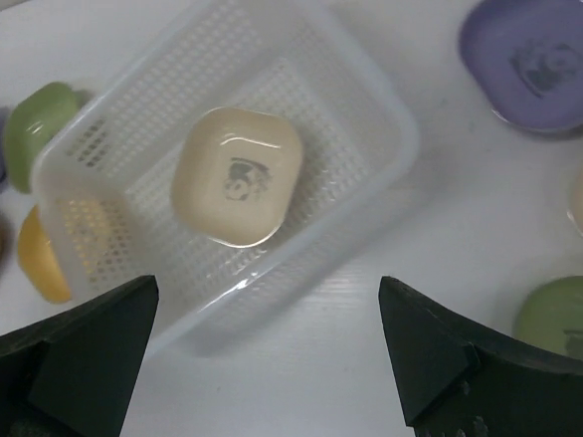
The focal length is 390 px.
Q1. am i left of the purple plate at 525,49
A1. yes

